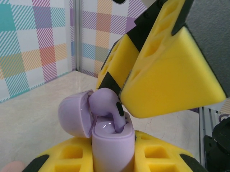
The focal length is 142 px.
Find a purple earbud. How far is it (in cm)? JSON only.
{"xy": [106, 105], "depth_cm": 7.1}
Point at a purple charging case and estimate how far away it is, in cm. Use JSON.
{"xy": [112, 141], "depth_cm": 6.0}
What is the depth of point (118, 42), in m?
0.126
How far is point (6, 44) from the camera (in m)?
0.534
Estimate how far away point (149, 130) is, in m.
0.501
